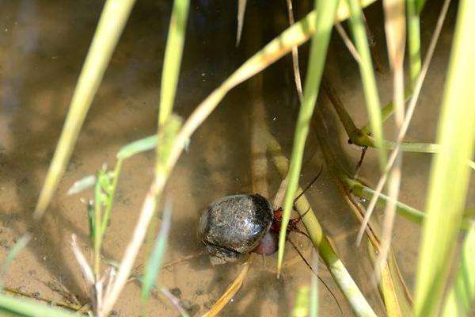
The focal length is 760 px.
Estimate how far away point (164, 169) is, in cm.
39.6
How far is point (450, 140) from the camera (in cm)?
34.7
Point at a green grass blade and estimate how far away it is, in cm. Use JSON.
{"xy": [157, 254], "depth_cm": 41.8}
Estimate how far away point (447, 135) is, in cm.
34.9
